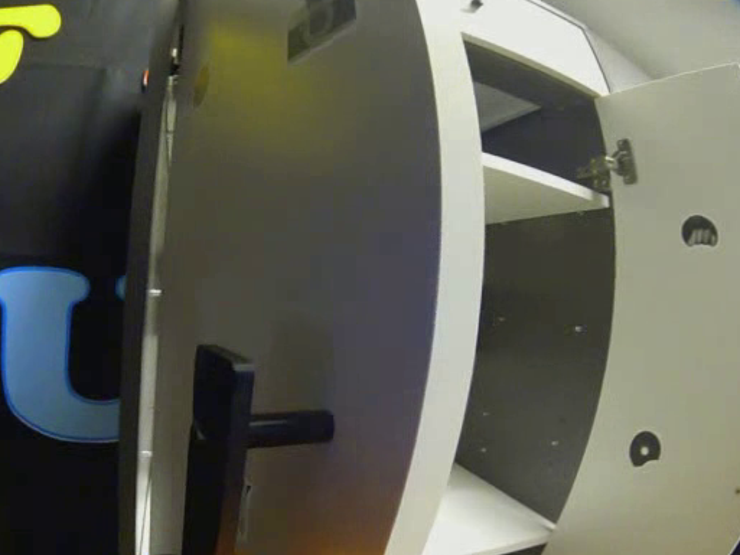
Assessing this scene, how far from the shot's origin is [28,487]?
0.490m

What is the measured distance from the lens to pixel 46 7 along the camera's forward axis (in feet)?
1.833

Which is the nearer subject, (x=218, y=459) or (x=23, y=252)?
(x=218, y=459)

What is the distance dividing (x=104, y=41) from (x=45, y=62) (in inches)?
4.44

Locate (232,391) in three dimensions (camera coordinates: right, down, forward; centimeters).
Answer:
(-3.0, 2.9, 9.5)

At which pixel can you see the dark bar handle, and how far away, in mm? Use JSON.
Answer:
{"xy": [217, 466], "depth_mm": 94}

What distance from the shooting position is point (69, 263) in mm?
564

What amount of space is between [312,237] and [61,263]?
1.925 ft

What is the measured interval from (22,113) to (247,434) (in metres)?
0.749

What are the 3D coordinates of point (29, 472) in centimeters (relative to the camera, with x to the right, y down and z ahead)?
(-49.6, 33.6, 49.6)

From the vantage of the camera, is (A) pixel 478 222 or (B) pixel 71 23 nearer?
(A) pixel 478 222

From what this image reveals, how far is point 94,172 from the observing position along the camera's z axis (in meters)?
0.593

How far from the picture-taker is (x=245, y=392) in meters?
0.097

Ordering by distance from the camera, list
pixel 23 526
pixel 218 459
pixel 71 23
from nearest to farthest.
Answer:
pixel 218 459, pixel 23 526, pixel 71 23

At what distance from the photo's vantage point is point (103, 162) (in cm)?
60.0

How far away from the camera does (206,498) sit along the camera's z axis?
9.5cm

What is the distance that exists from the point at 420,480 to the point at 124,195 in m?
0.664

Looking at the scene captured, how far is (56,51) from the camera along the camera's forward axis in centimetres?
57.1
